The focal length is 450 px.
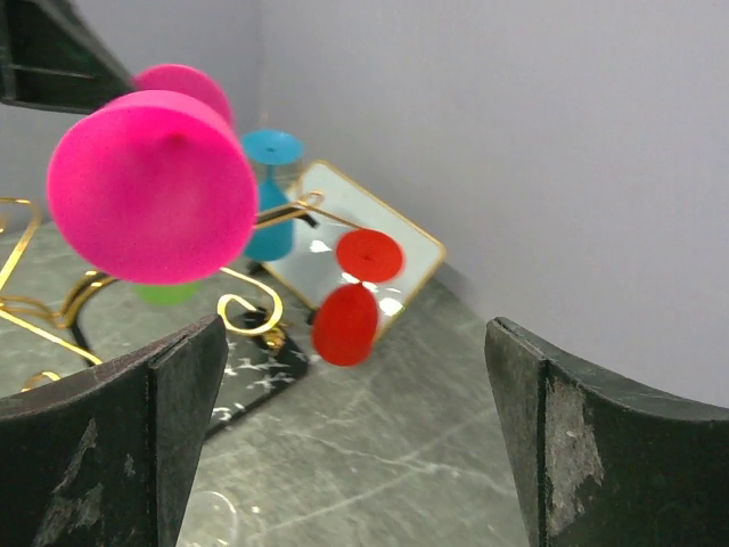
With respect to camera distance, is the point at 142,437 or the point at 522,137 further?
the point at 522,137

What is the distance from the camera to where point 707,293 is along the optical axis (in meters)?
0.52

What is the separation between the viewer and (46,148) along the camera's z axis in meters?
0.74

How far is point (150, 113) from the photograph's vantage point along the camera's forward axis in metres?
0.17

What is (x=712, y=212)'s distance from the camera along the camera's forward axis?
477 millimetres

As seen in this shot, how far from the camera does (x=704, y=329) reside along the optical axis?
0.54m

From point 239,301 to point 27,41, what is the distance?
0.51 m

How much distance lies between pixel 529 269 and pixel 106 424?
2.227 ft

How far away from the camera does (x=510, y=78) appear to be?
0.58 meters

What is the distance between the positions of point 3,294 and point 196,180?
68.6cm

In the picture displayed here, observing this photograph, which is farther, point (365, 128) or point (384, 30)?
point (365, 128)

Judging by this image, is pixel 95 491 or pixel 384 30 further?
pixel 384 30

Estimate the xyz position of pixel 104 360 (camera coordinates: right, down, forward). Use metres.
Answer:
(-0.382, 0.129, 0.631)

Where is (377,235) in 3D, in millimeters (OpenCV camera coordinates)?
(5, -38, 490)

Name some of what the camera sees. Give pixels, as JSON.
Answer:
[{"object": "red glass", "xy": [349, 319]}, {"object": "white tray", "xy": [410, 246]}, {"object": "blue glass", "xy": [271, 181]}]

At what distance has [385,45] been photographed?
69.6 centimetres

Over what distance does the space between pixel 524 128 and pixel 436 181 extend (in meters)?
0.18

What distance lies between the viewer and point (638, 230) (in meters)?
0.54
